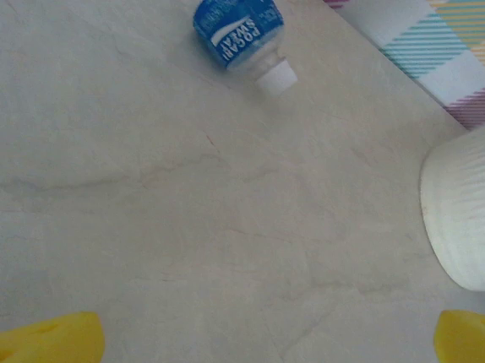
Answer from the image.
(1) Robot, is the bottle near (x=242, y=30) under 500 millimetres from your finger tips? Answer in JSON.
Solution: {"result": true}
